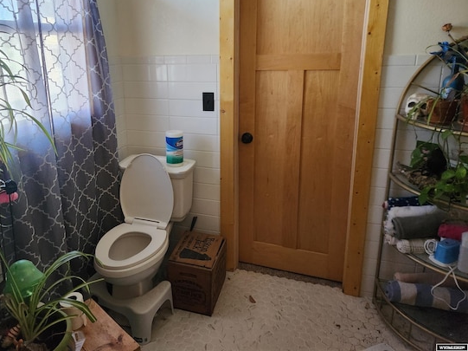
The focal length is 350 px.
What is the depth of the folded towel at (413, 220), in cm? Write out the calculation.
Edge pixels: (383, 224), (442, 221)
True size ≈ 29.7 cm
Size in pixels = √((442 − 383)² + (224 − 221)²) = 59 px
Distance = focal length × true size / size in pixels = 350 × 29.7 / 59 = 176.2 cm
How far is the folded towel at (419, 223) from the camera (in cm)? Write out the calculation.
Edge pixels: (393, 228), (446, 219)
True size ≈ 26.5 cm
Size in pixels = √((446 − 393)² + (228 − 219)²) = 54 px
Distance = focal length × true size / size in pixels = 350 × 26.5 / 54 = 171.8 cm
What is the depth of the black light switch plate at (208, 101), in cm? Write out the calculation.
Edge pixels: (208, 92), (208, 111)
True size ≈ 12.2 cm
Size in pixels = 111 − 92 = 19 px
Distance = focal length × true size / size in pixels = 350 × 12.2 / 19 = 224.7 cm
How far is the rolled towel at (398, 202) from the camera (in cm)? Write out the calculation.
Edge pixels: (382, 205), (419, 200)
True size ≈ 19.6 cm
Size in pixels = √((419 − 382)² + (205 − 200)²) = 37 px
Distance = focal length × true size / size in pixels = 350 × 19.6 / 37 = 185.4 cm
